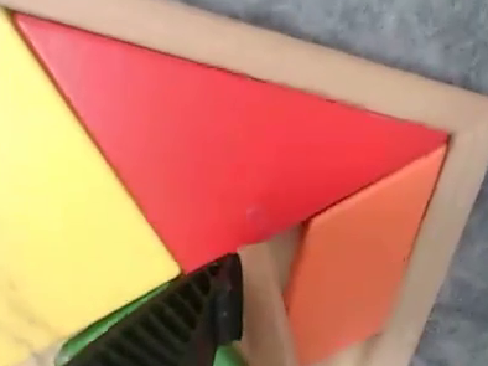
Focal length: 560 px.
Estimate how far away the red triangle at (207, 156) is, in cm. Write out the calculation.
Real size ≈ 4.6 cm
Opposite edges: (178, 262), (231, 74)
Apparent size = √((231 - 178)² + (262 - 74)²) = 195 px
Depth = focal length · real size / apparent size = 560 · 4.6 / 195 = 13.2 cm
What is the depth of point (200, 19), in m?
0.117
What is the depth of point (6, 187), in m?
0.125
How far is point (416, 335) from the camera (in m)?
0.142
